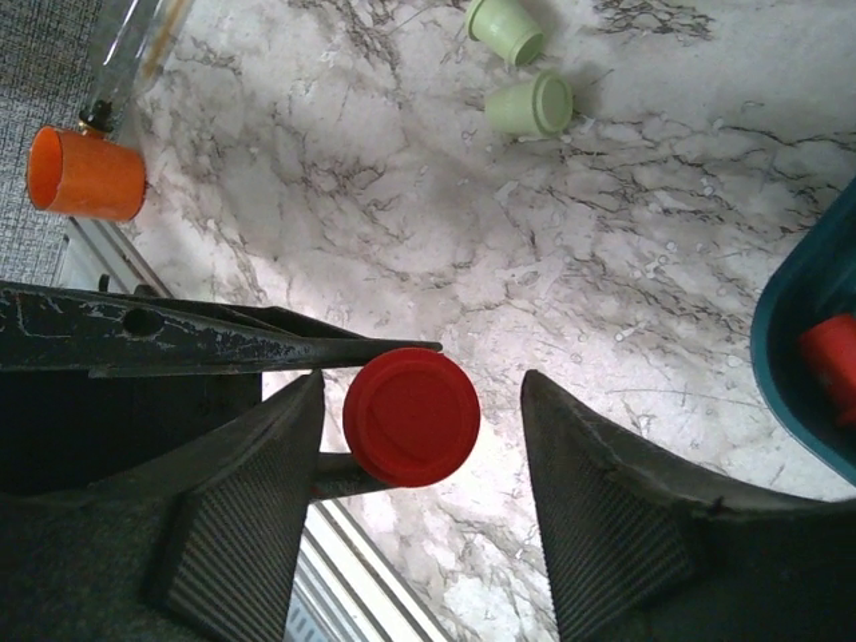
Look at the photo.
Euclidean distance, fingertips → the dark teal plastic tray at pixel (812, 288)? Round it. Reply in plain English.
8 inches in a straight line.
